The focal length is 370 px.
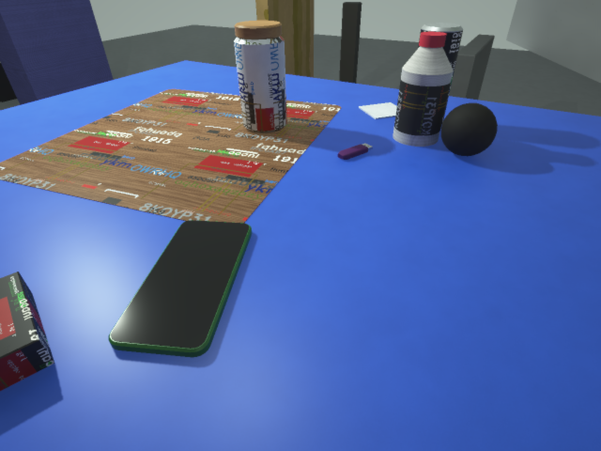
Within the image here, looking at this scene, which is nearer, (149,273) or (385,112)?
(149,273)

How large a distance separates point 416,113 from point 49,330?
1.460 ft

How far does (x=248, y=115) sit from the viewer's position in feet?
1.723

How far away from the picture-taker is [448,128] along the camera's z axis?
0.445 m

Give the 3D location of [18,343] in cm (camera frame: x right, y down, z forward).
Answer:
(-16.6, 6.9, 21.7)

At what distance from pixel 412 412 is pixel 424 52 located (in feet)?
1.328

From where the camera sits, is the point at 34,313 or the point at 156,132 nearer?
the point at 34,313

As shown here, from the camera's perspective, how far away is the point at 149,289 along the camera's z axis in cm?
27.4

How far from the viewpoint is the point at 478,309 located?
0.264m

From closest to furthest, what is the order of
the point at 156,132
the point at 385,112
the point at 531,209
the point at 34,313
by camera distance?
the point at 34,313 < the point at 531,209 < the point at 156,132 < the point at 385,112

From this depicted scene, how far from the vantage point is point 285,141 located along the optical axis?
51.5cm

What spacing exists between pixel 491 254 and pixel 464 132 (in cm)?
18.0

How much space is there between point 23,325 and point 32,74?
2521 mm

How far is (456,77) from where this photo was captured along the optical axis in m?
1.419

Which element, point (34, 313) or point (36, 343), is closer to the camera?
point (36, 343)

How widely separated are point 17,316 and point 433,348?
267mm

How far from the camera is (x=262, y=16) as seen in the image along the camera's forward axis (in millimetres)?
1602

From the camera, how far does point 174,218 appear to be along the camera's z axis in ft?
1.195

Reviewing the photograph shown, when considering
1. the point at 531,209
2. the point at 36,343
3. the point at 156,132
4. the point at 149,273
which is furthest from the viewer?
the point at 156,132

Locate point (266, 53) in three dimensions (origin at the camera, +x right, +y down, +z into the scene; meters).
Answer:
(-0.044, -0.221, 0.473)

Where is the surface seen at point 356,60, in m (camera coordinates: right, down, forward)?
(0.308, -0.907, 2.027)

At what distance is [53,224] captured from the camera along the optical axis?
36.0cm

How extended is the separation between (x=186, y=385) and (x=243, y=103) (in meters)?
0.404
